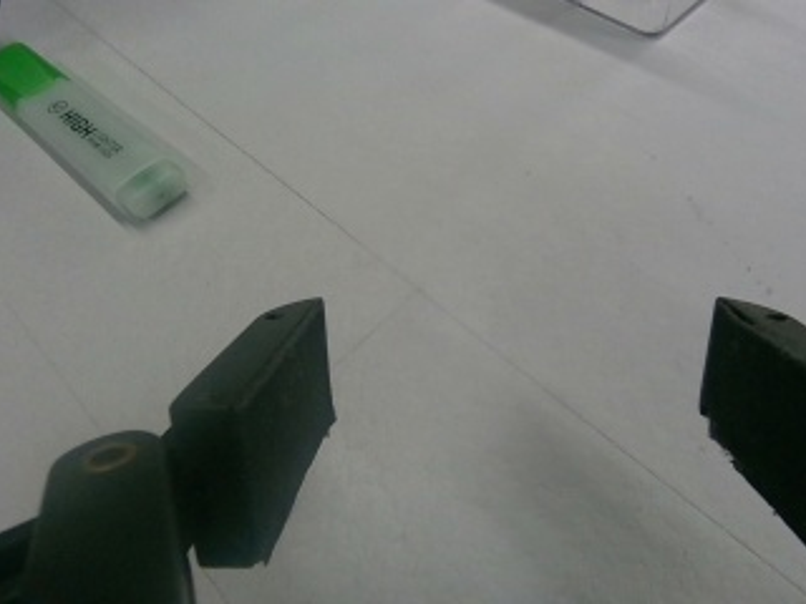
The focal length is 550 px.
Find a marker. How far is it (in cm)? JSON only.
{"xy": [114, 154], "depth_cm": 18.9}
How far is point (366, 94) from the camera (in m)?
0.22
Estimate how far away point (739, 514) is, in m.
0.14
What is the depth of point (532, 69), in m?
0.23
